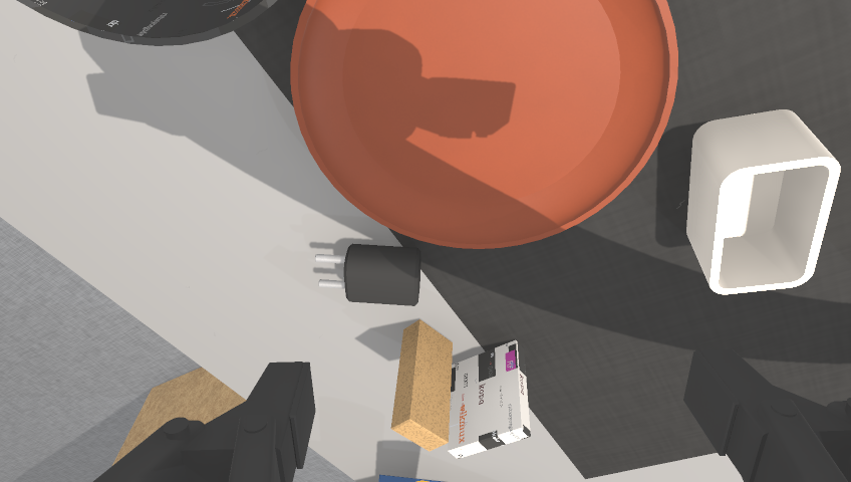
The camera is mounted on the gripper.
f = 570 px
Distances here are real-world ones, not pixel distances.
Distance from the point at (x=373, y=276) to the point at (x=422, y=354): 6.5 cm
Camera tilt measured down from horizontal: 50 deg
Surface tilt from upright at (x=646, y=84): 61 deg
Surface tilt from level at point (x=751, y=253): 90 deg
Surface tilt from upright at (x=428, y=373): 0 deg
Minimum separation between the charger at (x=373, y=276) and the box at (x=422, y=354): 3.0 cm
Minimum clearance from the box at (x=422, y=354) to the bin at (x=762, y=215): 15.1 cm
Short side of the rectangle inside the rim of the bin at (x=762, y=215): 3.6 cm
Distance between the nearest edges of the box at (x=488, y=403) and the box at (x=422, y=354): 1.6 cm
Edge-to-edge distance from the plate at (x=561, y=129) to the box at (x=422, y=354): 7.3 cm
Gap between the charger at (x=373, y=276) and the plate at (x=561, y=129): 1.3 cm
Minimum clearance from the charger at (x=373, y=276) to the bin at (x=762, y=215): 13.6 cm
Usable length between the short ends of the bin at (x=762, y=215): 6.3 cm
